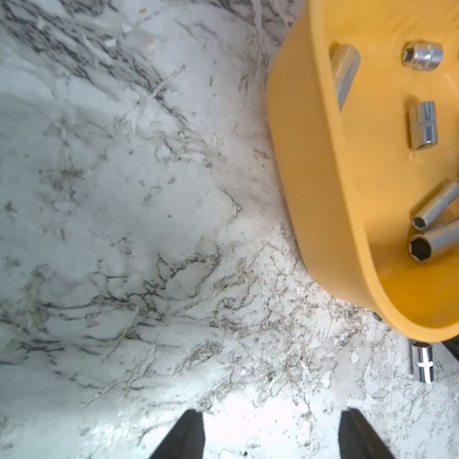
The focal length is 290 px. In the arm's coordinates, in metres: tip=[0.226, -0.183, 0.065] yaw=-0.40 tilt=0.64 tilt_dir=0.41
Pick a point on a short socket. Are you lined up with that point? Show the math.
Short socket: pixel (421, 52)
Where the gripper would land, going straight down: (215, 364)
Offset right in the image ≈ 0.136 m
Offset up in the image ≈ 0.176 m
Image right, in the arm's axes = (cos(yaw), sin(yaw)) = (cos(-0.40), sin(-0.40)) = (0.921, -0.389)
Image up, in the arm's axes = (-sin(yaw), cos(yaw)) = (0.389, 0.921)
Move = offset right · image right + offset up · image up = 0.136 · (0.921, -0.389) + 0.176 · (0.389, 0.921) = (0.194, 0.109) m
Goal = tip + move = (0.226, -0.183) + (0.194, 0.109) = (0.420, -0.074) m
Length of the move = √(0.194² + 0.109²) = 0.223 m
Lined up (within 0.02 m)? 0.223 ≥ 0.02, so no
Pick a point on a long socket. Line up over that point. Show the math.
Long socket: pixel (426, 215)
Where the gripper would land, going straight down: (215, 364)
Offset right in the image ≈ 0.144 m
Offset up in the image ≈ 0.076 m
Image right, in the arm's axes = (cos(yaw), sin(yaw)) = (cos(-0.40), sin(-0.40)) = (0.921, -0.389)
Image up, in the arm's axes = (-sin(yaw), cos(yaw)) = (0.389, 0.921)
Move = offset right · image right + offset up · image up = 0.144 · (0.921, -0.389) + 0.076 · (0.389, 0.921) = (0.162, 0.014) m
Goal = tip + move = (0.226, -0.183) + (0.162, 0.014) = (0.388, -0.169) m
Length of the move = √(0.162² + 0.014²) = 0.163 m
Already lined up (within 0.02 m)? 0.163 ≥ 0.02, so no
